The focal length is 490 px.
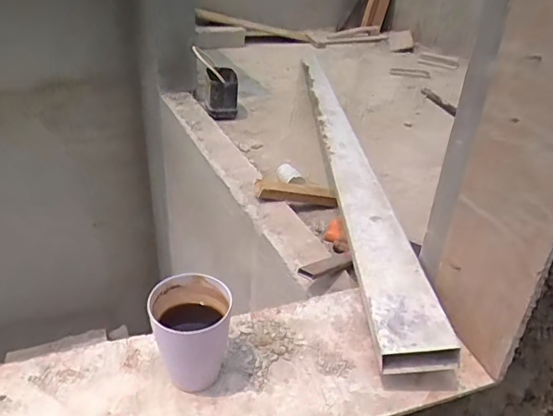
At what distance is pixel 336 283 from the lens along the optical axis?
1013 millimetres

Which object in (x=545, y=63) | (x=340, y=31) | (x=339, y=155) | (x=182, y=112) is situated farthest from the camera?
(x=340, y=31)

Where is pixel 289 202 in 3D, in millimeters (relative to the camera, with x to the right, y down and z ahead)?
(33, -14, 1238)

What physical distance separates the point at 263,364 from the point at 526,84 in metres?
0.361

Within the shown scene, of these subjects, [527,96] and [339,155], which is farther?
[339,155]

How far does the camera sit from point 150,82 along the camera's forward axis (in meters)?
1.934

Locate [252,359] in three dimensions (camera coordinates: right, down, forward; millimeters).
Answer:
(-25, 157, 509)

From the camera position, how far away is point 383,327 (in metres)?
0.497

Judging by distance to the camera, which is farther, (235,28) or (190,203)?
(235,28)

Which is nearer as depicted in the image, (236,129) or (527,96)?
(527,96)

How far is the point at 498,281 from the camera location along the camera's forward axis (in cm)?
48.1

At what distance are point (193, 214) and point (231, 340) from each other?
1.225 metres

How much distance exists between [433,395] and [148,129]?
1866 millimetres

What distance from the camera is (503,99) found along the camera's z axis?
43.4 cm

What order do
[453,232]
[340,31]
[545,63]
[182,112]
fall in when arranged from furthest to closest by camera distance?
[340,31] → [182,112] → [453,232] → [545,63]

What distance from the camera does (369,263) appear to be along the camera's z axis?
0.615m

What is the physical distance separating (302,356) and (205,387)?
0.345 ft

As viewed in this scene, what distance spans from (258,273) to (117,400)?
29.52 inches

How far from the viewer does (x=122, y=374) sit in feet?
1.612

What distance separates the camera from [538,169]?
0.417 meters

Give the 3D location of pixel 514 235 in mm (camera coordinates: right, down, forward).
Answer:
(219, 25, 450)

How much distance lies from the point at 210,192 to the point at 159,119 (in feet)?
2.131

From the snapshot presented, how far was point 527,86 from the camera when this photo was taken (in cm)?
41.5
